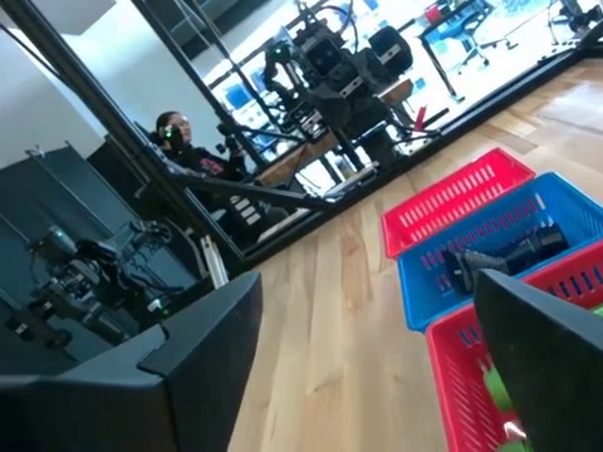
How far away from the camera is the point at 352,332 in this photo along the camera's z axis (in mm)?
430

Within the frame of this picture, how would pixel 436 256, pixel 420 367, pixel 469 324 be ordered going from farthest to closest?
pixel 436 256, pixel 420 367, pixel 469 324

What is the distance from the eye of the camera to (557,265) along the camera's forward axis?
240 mm

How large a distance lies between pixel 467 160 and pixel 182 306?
24.86 inches

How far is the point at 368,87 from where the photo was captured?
1.852 ft

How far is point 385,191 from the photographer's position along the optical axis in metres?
0.717

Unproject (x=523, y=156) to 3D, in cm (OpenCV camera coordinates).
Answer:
(28.5, -9.0, 50.1)

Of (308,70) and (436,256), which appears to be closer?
(436,256)

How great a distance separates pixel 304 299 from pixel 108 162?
131.72 inches

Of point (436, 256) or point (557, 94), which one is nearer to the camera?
point (436, 256)

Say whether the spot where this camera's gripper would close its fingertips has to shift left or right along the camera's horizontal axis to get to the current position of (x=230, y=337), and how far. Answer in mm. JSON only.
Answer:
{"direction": "left", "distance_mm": 35}

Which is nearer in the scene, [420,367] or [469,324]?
[469,324]

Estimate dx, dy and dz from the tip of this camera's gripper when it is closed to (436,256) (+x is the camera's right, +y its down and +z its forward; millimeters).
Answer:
(103, 10, 257)

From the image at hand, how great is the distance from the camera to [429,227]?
467 millimetres

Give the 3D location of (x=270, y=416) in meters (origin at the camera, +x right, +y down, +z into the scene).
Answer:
(-0.029, 0.186, 0.403)

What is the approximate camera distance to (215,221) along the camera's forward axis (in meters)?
0.811

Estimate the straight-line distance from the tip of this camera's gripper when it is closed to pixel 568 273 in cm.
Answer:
19.7

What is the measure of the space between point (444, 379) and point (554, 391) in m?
0.173

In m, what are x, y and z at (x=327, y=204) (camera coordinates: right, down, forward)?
(0.050, -0.041, 0.770)

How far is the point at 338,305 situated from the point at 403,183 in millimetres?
289

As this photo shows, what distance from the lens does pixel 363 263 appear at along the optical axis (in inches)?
21.40

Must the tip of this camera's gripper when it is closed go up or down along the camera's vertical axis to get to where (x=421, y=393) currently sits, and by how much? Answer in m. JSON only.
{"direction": "down", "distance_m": 0.110}

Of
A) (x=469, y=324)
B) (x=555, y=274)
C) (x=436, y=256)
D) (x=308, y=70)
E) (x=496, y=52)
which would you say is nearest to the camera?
(x=555, y=274)

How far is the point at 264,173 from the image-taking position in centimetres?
180.9

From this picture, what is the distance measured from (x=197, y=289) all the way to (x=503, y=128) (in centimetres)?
66.6

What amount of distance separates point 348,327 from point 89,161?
11.669 feet

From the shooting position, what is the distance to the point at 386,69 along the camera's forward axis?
0.554m
